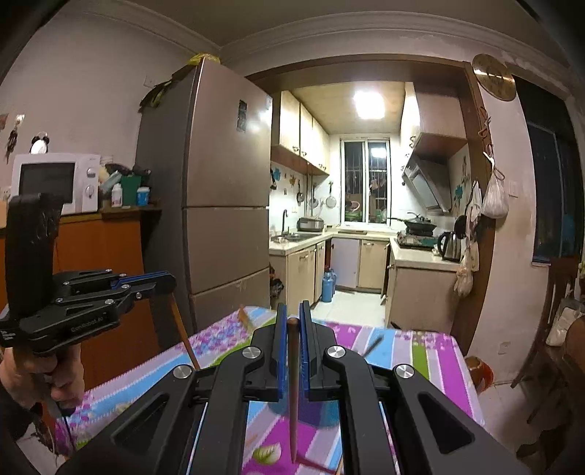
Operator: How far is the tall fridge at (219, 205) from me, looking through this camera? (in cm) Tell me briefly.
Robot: Around 92 cm.
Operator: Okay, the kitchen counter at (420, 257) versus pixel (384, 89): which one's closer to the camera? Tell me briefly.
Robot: The kitchen counter at (420, 257), I think.
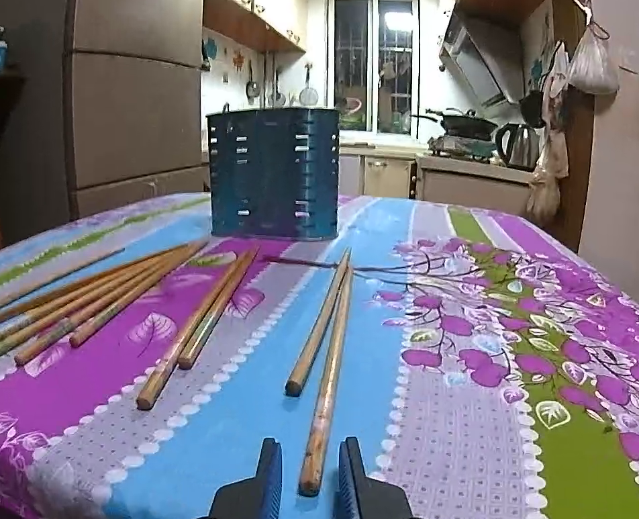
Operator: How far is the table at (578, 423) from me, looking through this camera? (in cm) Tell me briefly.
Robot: Around 14 cm.
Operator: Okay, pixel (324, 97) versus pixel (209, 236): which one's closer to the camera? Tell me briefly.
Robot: Pixel (209, 236), I think.
